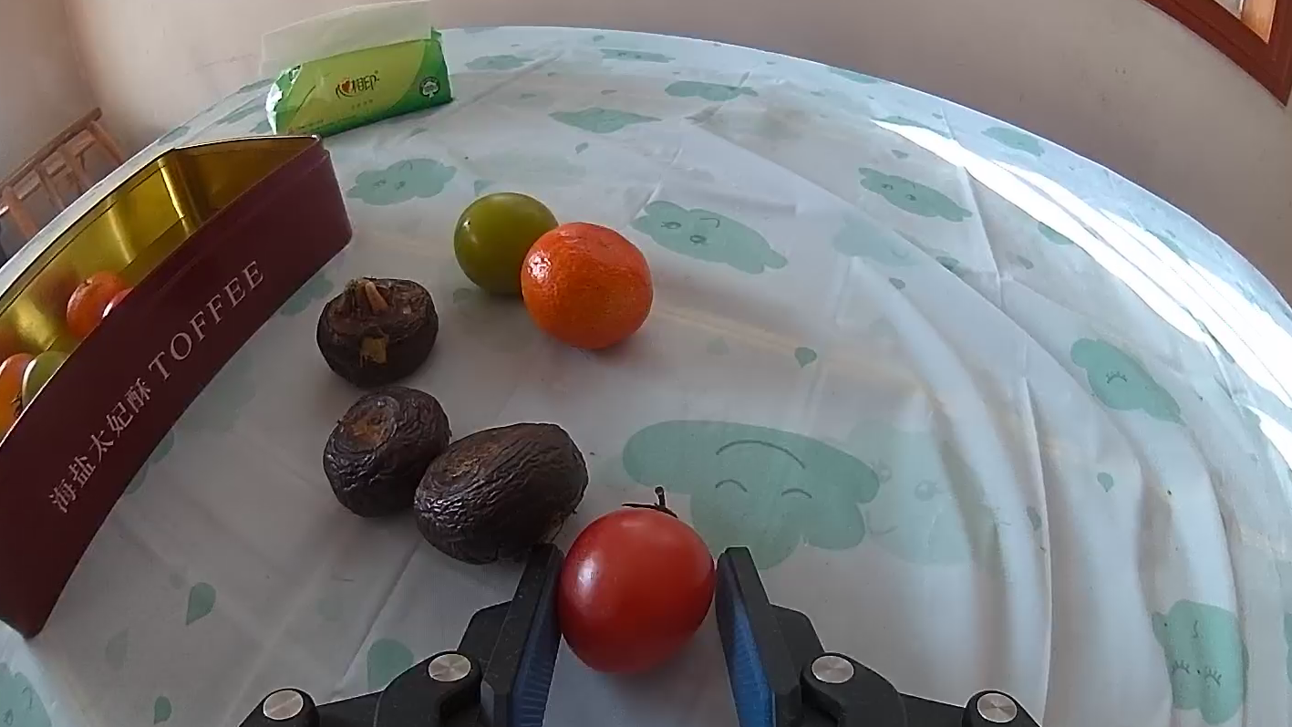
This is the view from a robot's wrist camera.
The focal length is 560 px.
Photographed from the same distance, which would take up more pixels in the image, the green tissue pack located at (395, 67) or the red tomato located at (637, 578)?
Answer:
the green tissue pack
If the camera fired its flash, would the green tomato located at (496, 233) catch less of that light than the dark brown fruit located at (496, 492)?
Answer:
yes
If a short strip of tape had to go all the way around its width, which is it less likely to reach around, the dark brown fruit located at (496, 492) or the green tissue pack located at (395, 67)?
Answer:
the green tissue pack
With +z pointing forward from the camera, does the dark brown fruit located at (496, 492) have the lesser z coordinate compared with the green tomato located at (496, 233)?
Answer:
yes
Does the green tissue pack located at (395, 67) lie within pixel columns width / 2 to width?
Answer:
no
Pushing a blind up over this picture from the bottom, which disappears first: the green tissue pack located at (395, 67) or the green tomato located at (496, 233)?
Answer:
the green tomato
